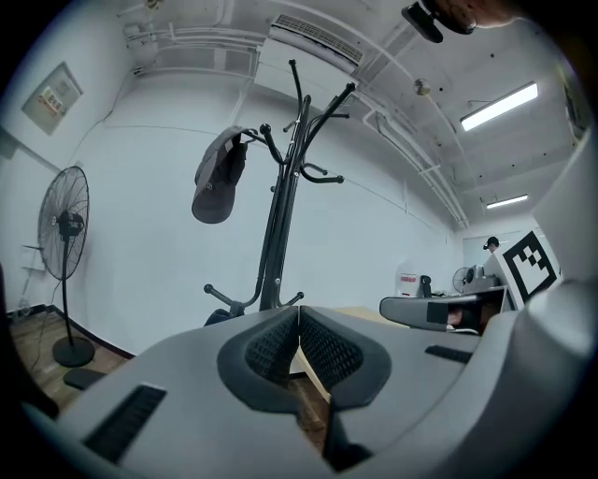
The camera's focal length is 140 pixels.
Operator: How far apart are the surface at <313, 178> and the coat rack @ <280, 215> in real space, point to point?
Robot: 0.14 meters
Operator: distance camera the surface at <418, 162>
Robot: 1.83 meters
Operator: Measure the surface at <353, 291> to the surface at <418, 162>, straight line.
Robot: 2.41 meters
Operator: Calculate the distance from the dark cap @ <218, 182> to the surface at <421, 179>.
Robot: 3.98 meters
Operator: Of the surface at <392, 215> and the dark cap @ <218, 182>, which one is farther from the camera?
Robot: the surface at <392, 215>
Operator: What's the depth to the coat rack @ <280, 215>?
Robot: 0.31 meters
